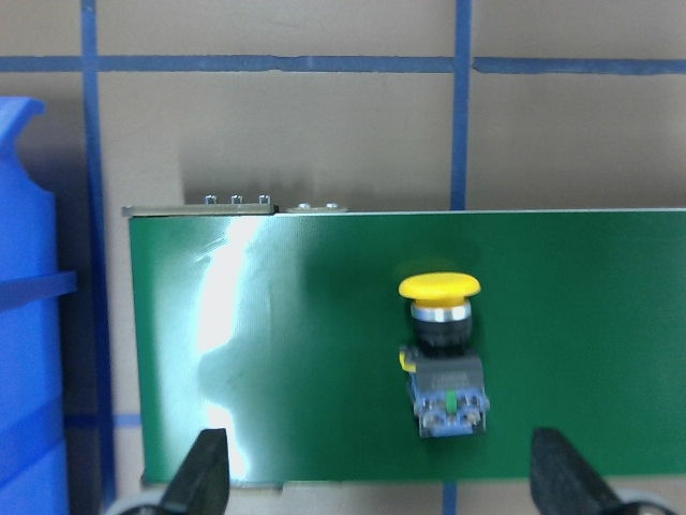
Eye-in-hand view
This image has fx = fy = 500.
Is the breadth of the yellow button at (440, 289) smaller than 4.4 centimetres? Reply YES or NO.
YES

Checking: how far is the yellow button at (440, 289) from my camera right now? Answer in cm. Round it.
26 centimetres

